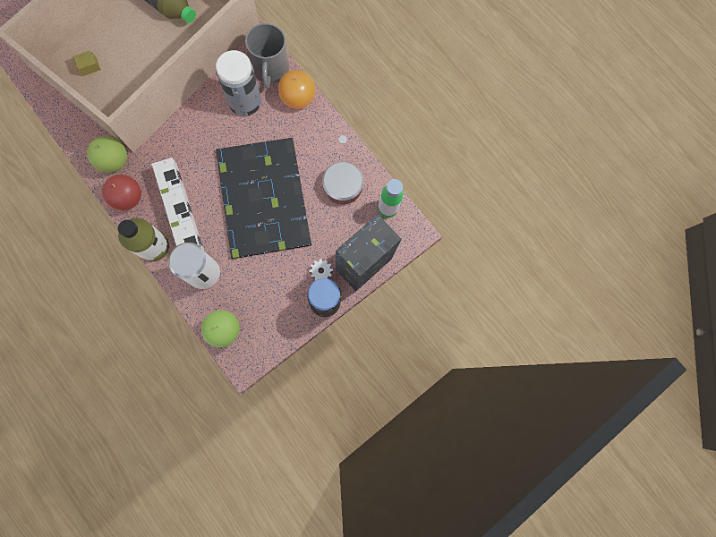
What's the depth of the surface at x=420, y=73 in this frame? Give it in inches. about 83.6 inches
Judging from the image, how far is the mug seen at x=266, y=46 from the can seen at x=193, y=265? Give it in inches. about 21.0 inches
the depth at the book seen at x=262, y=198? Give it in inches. about 40.7 inches
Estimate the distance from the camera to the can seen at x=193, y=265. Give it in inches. about 34.8 inches
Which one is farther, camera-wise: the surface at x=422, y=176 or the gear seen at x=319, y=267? the surface at x=422, y=176
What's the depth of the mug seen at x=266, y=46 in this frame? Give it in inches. about 43.2 inches
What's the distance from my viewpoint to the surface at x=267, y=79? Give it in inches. about 40.6 inches
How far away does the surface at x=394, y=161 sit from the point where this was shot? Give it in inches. about 80.1 inches
